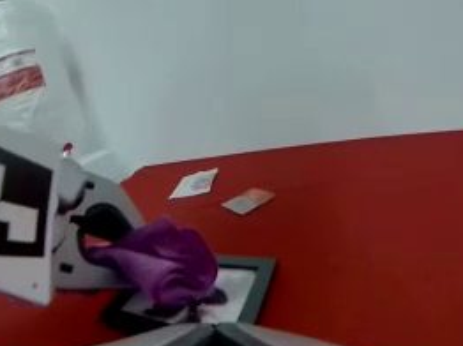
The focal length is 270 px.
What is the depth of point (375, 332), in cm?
17.3
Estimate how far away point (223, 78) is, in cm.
62.4
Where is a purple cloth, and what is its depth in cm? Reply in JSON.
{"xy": [172, 263], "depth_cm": 21.0}
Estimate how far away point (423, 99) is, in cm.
48.3
